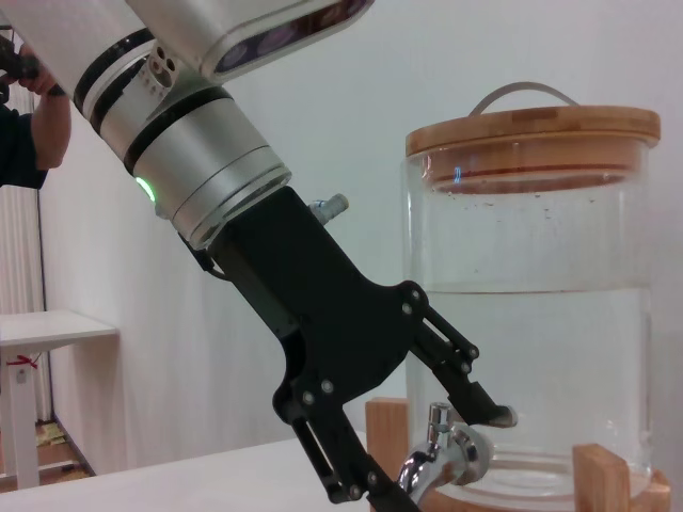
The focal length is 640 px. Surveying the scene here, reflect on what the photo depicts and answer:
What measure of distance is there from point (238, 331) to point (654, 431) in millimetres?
725

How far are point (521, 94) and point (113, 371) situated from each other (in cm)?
159.8

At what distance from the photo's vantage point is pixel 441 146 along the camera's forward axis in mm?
356

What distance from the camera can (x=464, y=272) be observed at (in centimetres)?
36.3

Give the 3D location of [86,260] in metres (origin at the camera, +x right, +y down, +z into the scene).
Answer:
(-0.774, 0.003, 1.924)

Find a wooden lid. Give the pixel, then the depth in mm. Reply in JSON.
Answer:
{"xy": [534, 140], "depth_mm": 331}

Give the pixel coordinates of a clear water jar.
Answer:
[534, 353]

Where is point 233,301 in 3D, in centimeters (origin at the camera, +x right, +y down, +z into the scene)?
(-19.9, 7.2, 111.0)

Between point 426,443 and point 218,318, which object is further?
point 218,318

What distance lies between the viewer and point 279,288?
269 millimetres

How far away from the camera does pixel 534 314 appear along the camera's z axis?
13.80 inches

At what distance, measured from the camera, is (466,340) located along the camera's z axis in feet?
1.098

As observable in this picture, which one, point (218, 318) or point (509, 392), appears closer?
point (509, 392)

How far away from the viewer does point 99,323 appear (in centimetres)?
182.8

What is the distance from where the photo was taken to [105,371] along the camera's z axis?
72.42 inches

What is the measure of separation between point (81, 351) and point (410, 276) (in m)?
1.908

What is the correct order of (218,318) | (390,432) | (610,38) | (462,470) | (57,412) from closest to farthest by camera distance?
1. (462,470)
2. (390,432)
3. (610,38)
4. (218,318)
5. (57,412)

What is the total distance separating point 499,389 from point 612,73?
30.3cm

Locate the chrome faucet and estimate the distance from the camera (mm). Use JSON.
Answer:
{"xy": [447, 458], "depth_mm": 351}

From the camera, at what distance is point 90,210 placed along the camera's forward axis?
1.847m
